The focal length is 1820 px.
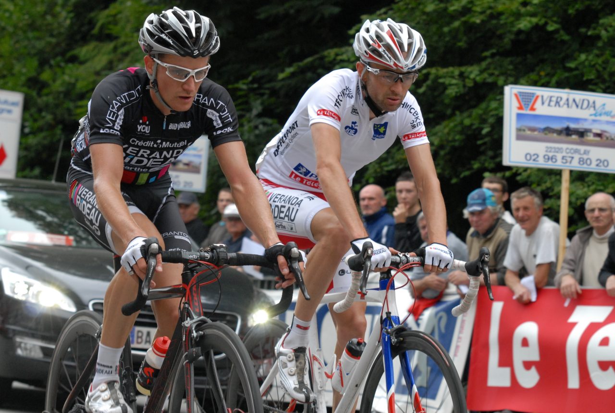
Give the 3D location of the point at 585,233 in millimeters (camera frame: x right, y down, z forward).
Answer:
(2275, 224, 14867)

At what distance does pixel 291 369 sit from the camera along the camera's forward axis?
32.4 feet

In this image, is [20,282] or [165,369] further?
[20,282]

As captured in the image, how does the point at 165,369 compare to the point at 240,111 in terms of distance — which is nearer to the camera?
the point at 165,369

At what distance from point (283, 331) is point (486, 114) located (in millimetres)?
14130

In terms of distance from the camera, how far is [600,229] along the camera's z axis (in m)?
14.6

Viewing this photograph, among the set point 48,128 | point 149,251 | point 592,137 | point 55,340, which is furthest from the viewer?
point 48,128

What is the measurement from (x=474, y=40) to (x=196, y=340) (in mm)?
18701

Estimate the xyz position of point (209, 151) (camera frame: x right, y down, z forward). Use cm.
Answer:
(-174, -98, 3237)

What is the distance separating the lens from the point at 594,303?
1392 cm

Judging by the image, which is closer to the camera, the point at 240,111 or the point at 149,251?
the point at 149,251

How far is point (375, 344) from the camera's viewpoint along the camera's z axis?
29.7 feet

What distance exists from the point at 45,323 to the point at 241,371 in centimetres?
629

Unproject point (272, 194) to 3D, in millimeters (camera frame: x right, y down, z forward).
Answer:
(-201, -69, 10461)

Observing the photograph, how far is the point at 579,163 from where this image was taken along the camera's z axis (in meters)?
17.2

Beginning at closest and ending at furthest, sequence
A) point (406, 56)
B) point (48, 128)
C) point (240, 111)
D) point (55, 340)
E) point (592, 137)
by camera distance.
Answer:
1. point (406, 56)
2. point (55, 340)
3. point (592, 137)
4. point (240, 111)
5. point (48, 128)

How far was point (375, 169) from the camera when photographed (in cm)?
2725

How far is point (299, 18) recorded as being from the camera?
30.4 meters

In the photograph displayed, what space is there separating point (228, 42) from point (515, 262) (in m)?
18.5

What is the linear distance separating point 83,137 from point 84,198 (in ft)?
1.35

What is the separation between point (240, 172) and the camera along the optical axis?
29.9 ft

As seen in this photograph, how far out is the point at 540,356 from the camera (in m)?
14.2

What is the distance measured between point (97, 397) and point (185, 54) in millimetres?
1904
